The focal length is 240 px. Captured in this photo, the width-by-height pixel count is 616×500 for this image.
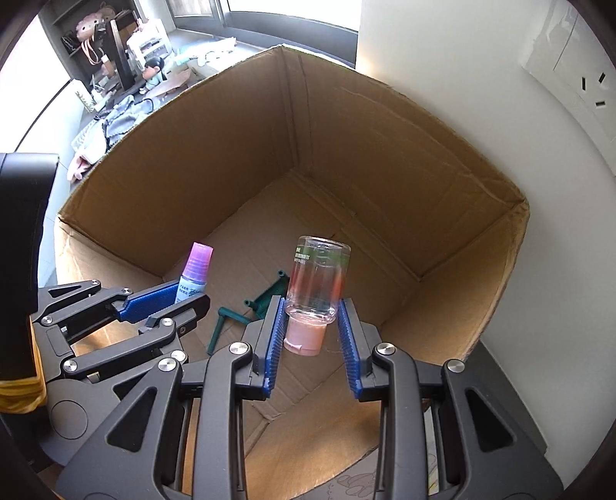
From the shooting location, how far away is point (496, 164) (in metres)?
0.127

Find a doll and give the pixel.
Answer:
[152, 73]

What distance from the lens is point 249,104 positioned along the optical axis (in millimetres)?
224

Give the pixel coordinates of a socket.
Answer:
(589, 89)

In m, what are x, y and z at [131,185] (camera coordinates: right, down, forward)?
(-0.182, -0.070, 0.191)

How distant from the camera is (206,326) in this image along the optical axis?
30.7 cm

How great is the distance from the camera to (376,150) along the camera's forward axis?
0.210 metres

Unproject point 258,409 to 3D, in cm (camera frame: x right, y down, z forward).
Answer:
(-6.3, 20.9, 26.1)

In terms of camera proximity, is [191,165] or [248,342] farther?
[191,165]

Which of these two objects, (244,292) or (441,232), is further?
(244,292)

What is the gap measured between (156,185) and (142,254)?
0.106 meters

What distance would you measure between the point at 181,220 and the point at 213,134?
12.2 centimetres

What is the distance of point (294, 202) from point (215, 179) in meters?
0.124

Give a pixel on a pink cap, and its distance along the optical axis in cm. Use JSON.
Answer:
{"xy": [304, 337], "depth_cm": 10.9}

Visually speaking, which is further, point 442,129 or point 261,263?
point 261,263

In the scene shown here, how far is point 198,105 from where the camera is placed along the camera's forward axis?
18.5 centimetres

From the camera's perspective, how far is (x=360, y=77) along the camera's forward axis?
6.13 inches

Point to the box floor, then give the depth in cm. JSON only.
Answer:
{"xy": [245, 282], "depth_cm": 31.8}

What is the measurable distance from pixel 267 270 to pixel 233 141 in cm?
17.5

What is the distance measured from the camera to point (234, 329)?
0.985ft

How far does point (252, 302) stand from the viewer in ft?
0.992
